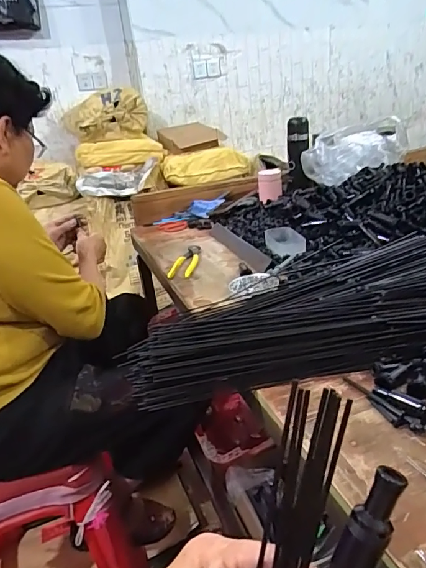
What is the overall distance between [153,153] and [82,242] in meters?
1.314

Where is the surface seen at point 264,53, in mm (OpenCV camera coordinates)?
(289, -1293, 2499)

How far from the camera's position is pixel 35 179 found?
7.008 ft

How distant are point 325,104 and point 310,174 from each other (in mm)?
1772

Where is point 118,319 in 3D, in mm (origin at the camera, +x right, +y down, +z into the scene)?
(-243, 90, 1137)

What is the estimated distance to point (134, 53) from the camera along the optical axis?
7.902ft

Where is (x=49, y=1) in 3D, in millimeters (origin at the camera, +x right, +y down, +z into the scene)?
(-838, -1452, 2318)

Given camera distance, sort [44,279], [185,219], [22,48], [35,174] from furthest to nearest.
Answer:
[22,48] → [35,174] → [185,219] → [44,279]

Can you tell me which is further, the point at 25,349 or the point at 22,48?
the point at 22,48

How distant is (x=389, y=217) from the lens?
34.63 inches

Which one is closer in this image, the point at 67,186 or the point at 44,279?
the point at 44,279

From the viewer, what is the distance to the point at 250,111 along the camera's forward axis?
103.53 inches

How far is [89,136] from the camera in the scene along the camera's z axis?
7.121ft

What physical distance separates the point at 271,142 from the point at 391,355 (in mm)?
2311

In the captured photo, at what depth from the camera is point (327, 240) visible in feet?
2.956

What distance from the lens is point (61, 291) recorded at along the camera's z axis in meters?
0.764

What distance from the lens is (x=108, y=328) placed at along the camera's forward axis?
3.739ft

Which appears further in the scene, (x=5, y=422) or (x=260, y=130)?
(x=260, y=130)

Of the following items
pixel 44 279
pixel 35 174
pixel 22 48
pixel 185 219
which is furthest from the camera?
pixel 22 48

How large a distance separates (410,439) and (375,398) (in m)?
0.061

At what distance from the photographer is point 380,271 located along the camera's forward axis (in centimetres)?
68.6

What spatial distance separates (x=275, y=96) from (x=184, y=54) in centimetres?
59.4

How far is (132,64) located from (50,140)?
2.027ft
